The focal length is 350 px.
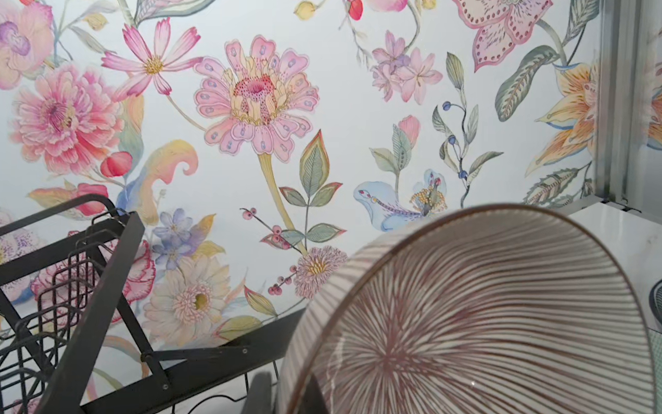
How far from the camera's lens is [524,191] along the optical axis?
0.60 metres

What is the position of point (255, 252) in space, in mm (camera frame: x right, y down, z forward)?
(-110, 60, 489)

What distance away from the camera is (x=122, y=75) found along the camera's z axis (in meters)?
0.36

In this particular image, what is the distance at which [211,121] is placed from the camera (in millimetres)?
412

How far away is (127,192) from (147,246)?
7.3 cm

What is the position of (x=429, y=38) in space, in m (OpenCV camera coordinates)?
(0.121, -0.202, 0.464)

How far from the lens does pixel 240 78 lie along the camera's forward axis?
407mm

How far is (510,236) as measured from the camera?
10.7 centimetres

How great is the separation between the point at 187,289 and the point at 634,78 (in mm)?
665

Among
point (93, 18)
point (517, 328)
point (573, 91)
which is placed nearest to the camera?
point (517, 328)

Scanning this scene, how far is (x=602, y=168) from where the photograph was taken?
0.60m

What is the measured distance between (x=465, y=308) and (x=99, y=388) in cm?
55.1

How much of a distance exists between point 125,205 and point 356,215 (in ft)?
1.03

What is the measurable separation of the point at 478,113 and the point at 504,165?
0.10 metres

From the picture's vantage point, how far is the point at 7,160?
1.143 ft

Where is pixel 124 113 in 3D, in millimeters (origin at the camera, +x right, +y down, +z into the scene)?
(-241, -102, 375)

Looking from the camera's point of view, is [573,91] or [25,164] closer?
[25,164]

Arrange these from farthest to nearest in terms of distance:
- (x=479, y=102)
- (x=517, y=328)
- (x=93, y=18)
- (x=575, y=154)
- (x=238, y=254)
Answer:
(x=575, y=154) → (x=479, y=102) → (x=238, y=254) → (x=93, y=18) → (x=517, y=328)

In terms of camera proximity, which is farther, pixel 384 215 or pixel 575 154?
pixel 575 154

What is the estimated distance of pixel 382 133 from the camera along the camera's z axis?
49.3 centimetres

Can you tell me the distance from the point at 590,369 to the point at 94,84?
1.478 feet

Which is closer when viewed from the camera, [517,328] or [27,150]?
[517,328]

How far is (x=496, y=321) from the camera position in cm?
13.4
